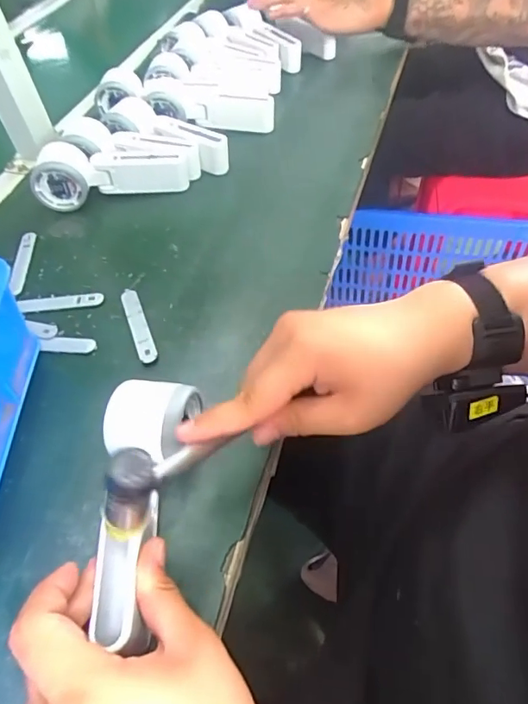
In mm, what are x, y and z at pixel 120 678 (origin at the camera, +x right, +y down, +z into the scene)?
(-61, 139, 212)

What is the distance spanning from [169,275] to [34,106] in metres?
0.308

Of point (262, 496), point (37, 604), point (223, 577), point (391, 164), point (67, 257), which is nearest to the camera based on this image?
point (37, 604)

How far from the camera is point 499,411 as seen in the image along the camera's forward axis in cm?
34.0

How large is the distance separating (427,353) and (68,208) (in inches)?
17.29

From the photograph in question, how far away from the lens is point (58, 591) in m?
0.247

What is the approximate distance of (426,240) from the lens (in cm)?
106.3

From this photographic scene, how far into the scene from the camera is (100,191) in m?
0.566

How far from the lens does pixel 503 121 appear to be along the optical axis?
941mm

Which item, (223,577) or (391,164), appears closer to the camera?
(223,577)

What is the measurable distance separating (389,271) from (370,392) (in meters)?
0.920

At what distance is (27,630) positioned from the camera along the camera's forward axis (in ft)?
0.732

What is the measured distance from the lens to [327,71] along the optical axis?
0.777m

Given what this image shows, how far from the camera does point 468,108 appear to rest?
929 mm

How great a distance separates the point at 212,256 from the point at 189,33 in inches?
16.55

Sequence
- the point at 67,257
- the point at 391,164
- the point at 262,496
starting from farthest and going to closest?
the point at 391,164 > the point at 67,257 > the point at 262,496

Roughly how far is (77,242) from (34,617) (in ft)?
1.293

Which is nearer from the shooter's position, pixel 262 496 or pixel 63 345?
pixel 262 496

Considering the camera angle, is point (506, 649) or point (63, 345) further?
point (63, 345)

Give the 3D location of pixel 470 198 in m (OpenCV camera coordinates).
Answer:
(0.437, -0.324, 1.054)

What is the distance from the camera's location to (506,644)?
25.4cm

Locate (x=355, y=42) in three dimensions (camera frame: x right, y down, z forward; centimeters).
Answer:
(13.8, -46.4, 74.8)

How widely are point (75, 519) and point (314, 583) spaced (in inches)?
27.88
